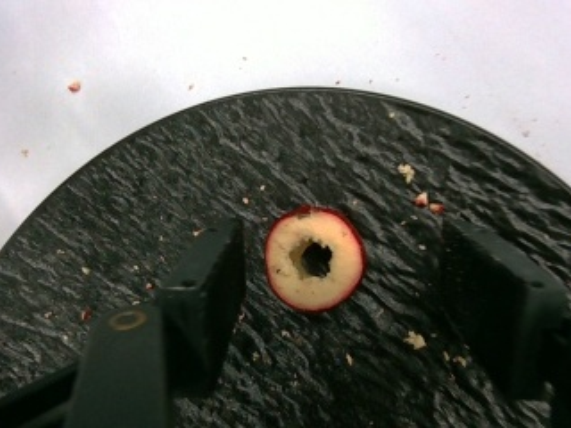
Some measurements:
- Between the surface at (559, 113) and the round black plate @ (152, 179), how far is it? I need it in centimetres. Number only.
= 14.1
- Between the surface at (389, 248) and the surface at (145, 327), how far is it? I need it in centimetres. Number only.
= 7.7
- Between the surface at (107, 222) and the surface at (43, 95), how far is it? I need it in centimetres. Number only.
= 7.5
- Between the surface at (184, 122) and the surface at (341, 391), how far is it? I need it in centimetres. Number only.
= 9.5
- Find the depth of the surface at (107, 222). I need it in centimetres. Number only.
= 12.5
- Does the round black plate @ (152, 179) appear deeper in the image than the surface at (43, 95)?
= No.
